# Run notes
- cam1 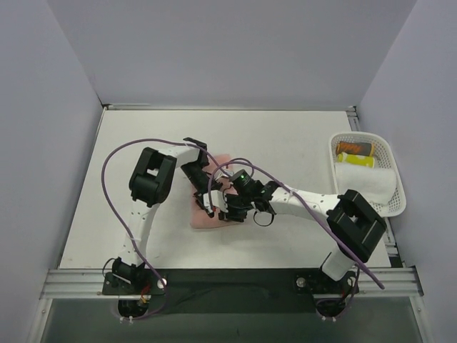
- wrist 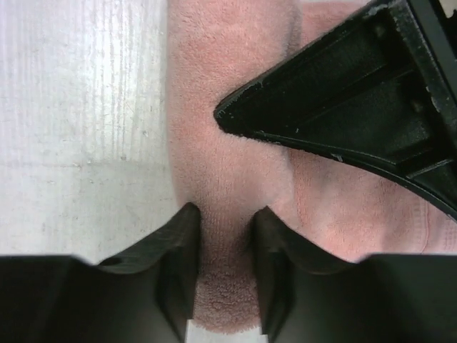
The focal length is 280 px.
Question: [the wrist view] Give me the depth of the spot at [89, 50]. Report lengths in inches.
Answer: 6.4 inches.

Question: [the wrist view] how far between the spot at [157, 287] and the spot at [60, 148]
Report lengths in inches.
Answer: 5.5 inches.

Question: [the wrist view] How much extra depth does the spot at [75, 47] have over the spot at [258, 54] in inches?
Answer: 1.2 inches.

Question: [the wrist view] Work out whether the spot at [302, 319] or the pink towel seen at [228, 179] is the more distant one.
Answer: The pink towel seen at [228, 179].

